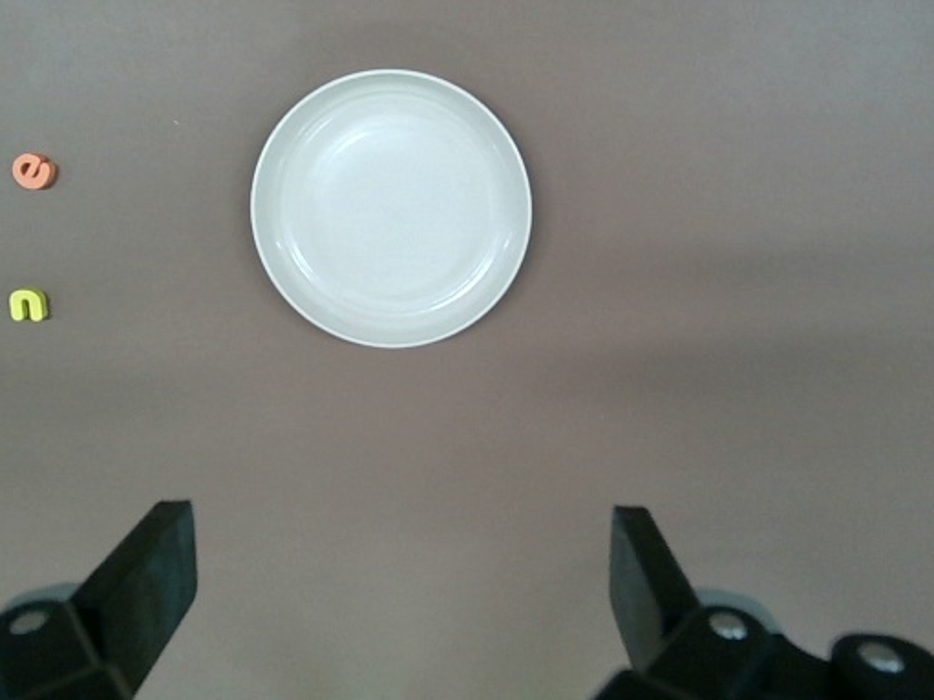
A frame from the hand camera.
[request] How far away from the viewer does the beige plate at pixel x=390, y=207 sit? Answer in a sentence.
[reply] The range from the camera to the beige plate at pixel x=390, y=207 is 20.5 inches.
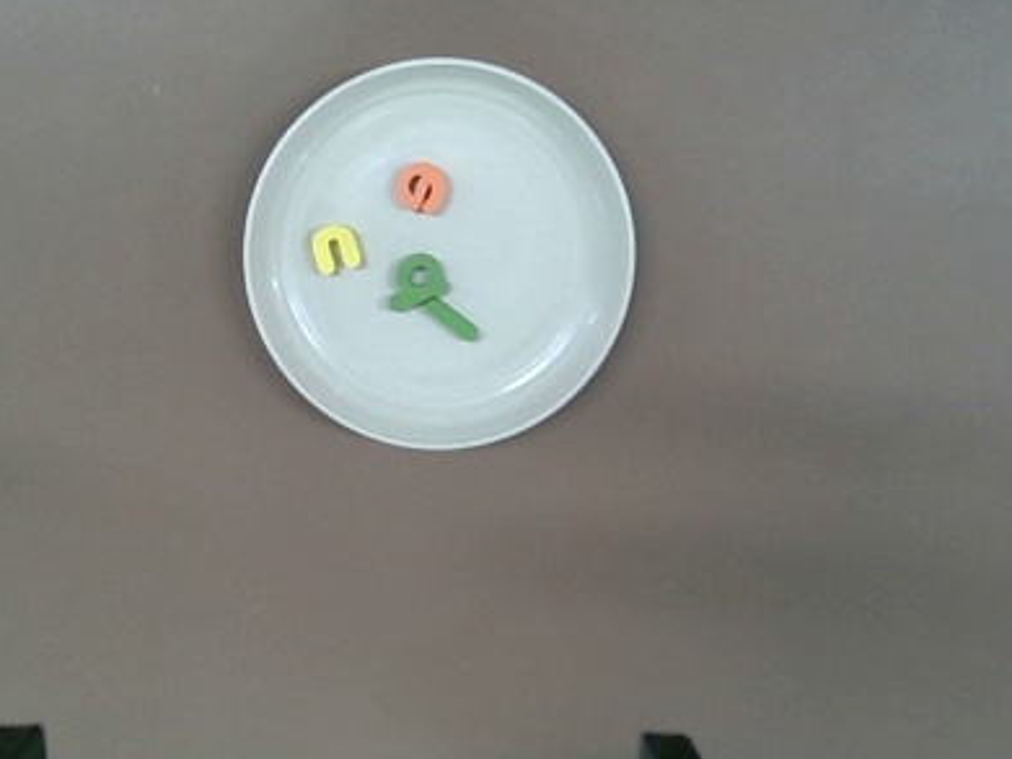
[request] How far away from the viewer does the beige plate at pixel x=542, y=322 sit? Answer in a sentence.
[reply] The range from the camera to the beige plate at pixel x=542, y=322 is 21.0 inches.
